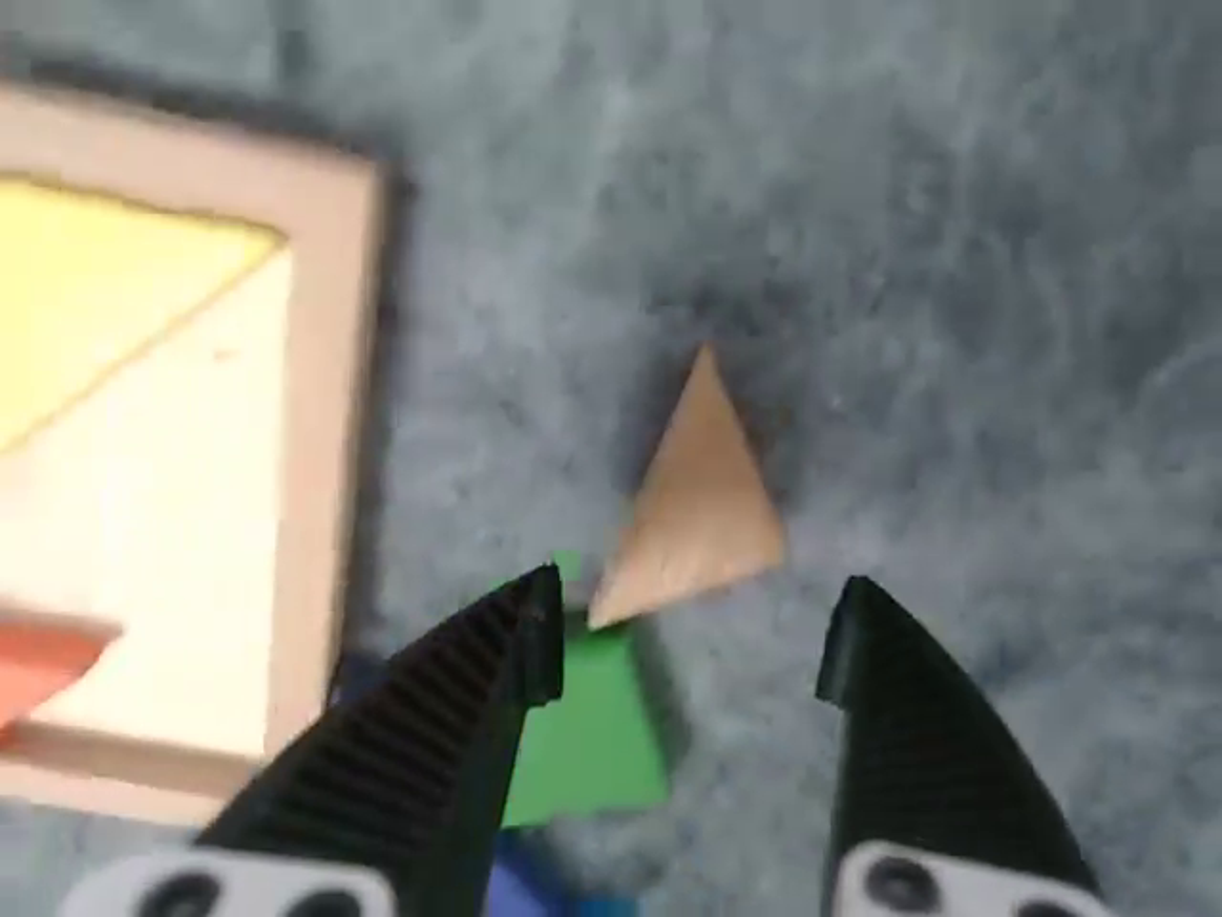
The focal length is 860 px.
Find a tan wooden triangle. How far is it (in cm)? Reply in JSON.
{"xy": [695, 507], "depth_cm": 13.0}
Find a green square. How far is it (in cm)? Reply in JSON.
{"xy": [598, 723], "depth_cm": 14.8}
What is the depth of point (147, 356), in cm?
12.6
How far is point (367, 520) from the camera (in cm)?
14.1
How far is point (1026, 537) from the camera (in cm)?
13.7
